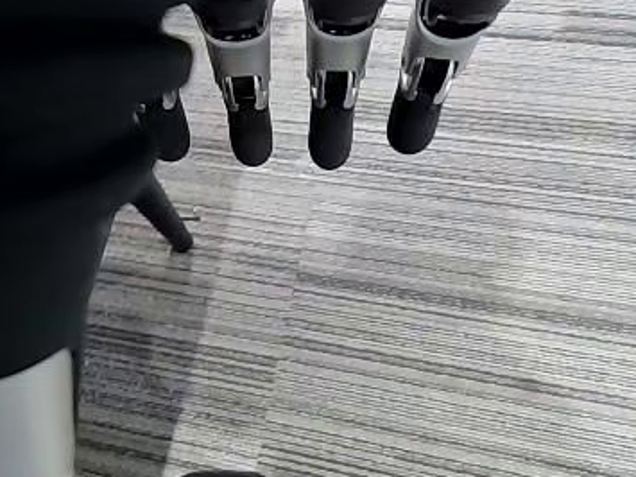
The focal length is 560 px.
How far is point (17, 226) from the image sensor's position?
0.056 m

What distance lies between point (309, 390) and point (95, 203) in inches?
19.68

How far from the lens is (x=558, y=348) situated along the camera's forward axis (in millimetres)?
535

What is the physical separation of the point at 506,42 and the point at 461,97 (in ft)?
0.286

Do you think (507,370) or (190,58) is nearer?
(190,58)

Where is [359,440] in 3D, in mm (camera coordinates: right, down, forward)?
(39, 190, 517)

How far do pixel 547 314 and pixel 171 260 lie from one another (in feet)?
1.264

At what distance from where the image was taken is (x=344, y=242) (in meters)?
0.593

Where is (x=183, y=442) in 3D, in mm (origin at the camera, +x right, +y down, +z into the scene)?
(-131, 200, 529)

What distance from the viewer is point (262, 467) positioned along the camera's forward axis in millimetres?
515

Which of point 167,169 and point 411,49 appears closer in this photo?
point 411,49

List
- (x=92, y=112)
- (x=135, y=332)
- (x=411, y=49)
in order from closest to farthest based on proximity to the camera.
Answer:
(x=92, y=112) < (x=411, y=49) < (x=135, y=332)

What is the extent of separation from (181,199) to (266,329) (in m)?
0.181

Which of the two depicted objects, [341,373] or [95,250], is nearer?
[95,250]

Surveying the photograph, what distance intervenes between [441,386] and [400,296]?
0.095 metres

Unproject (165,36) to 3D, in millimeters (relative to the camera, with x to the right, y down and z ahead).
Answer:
(-17, -22, 64)

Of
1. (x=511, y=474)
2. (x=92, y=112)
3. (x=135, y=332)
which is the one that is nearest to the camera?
(x=92, y=112)

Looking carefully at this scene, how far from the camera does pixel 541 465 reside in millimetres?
499

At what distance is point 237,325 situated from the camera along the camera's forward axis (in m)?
0.569

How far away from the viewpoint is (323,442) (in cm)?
51.8

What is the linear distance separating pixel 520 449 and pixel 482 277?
0.539 feet

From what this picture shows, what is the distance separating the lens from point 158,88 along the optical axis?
66 mm

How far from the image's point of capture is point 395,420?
1.709 feet
